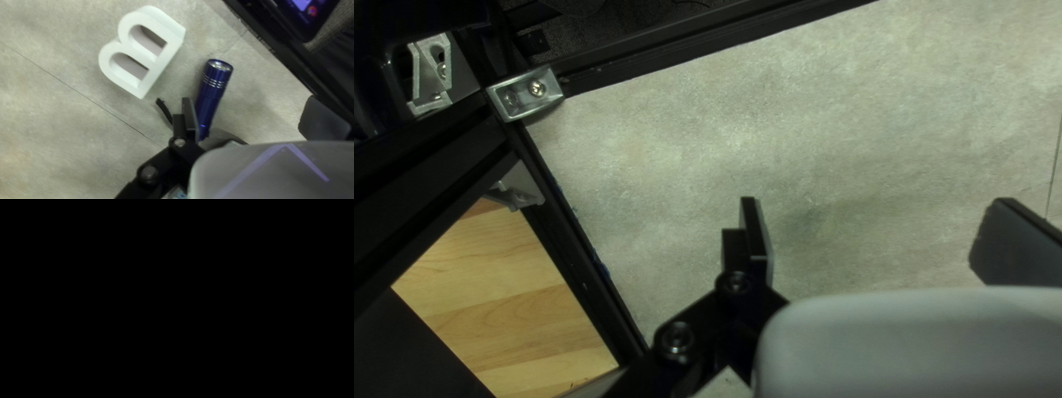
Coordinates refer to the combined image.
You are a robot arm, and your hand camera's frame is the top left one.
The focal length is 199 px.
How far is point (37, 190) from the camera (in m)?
0.343
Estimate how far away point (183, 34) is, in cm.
17.4
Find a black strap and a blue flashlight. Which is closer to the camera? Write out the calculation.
Black strap: at (164, 108), depth: about 22.1 cm
Blue flashlight: at (211, 94), depth: about 18.8 cm
Depths: 18.8 < 22.1
Closer to the camera: blue flashlight
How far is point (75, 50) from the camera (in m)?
0.199
